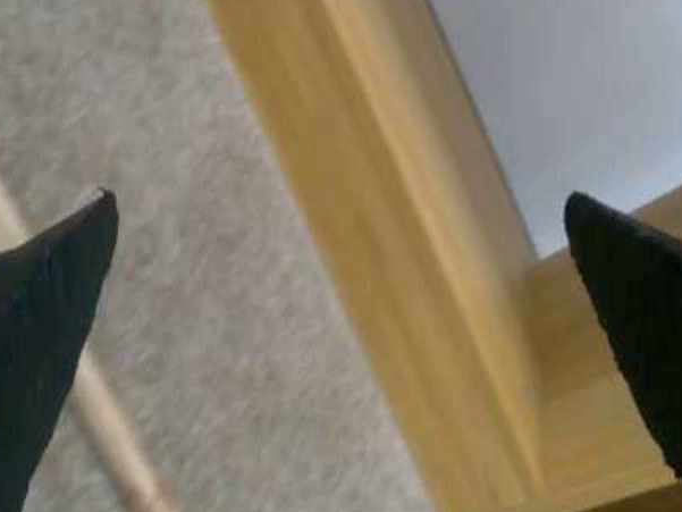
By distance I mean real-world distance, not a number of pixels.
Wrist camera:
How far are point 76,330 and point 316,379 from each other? about 0.329 meters
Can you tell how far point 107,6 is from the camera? about 0.358 meters
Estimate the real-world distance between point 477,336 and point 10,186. about 0.344 meters
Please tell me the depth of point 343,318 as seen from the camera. about 0.483 meters
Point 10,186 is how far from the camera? about 0.262 meters
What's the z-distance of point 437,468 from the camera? about 0.499 meters
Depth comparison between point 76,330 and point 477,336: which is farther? point 477,336
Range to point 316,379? about 0.424 meters
